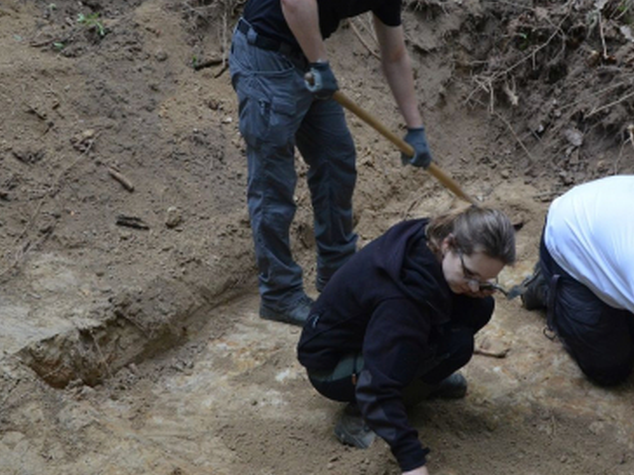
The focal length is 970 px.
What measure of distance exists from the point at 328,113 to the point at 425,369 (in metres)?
1.14

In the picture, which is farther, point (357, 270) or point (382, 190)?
point (382, 190)

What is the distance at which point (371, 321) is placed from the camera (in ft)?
9.98

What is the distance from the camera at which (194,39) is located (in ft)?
17.9

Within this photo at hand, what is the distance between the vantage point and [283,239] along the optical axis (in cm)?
401

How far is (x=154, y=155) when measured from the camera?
486 centimetres

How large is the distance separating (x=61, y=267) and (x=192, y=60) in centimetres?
169

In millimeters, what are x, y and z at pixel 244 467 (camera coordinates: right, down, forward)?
(-240, 770, 3336)

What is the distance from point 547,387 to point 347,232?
1.07 metres

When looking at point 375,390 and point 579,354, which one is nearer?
point 375,390

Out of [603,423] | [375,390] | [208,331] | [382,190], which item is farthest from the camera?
[382,190]

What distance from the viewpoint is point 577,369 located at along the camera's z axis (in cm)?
382

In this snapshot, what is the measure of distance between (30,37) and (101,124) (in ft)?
2.92

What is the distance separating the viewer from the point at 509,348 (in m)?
3.98

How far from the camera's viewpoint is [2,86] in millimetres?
4880

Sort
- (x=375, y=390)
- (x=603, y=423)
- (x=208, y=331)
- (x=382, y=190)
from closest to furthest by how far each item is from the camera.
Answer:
(x=375, y=390)
(x=603, y=423)
(x=208, y=331)
(x=382, y=190)

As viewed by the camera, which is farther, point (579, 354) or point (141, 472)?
point (579, 354)

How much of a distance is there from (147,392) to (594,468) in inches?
66.9

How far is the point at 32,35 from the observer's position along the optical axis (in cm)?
542

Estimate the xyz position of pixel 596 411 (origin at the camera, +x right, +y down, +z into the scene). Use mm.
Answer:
(1041, 646, 3601)

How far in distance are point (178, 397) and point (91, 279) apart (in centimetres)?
69

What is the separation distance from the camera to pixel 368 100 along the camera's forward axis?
547 cm

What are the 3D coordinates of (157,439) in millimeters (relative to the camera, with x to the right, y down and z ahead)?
(-550, 697, 3451)
